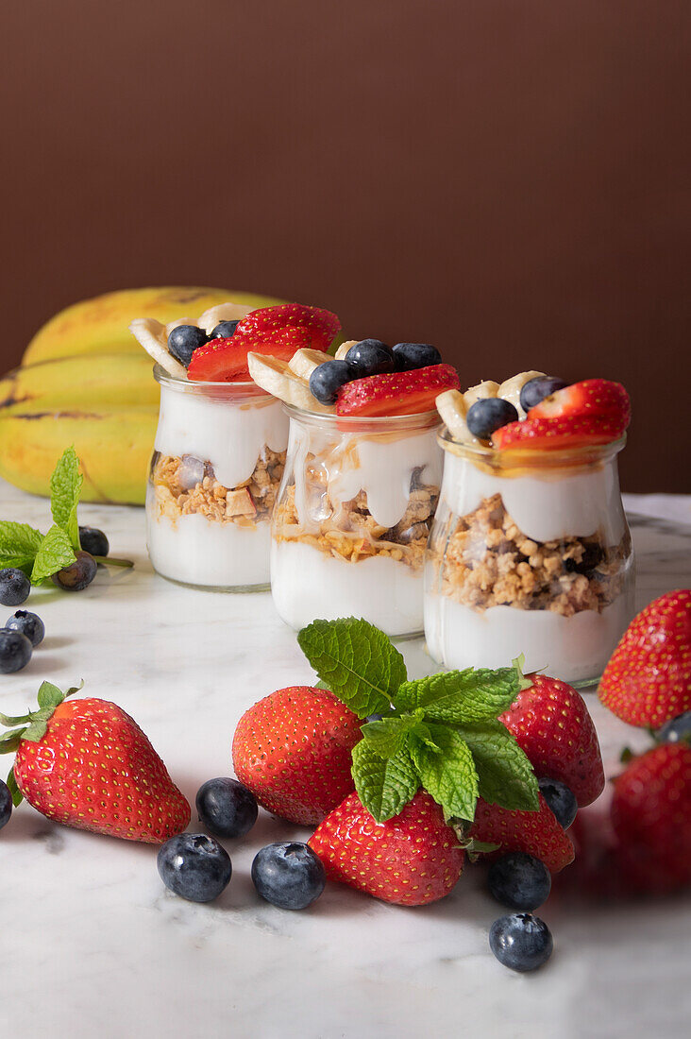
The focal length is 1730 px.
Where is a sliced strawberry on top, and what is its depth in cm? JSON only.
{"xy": [237, 352], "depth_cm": 54.7}
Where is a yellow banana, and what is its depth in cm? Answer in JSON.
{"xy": [117, 315], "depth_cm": 73.3}
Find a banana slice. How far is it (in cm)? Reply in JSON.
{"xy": [284, 383], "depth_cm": 51.7}
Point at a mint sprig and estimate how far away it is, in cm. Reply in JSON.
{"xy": [422, 725], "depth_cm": 40.5}
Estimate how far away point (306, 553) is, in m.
0.525
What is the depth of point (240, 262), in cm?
98.1
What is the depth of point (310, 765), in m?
0.419
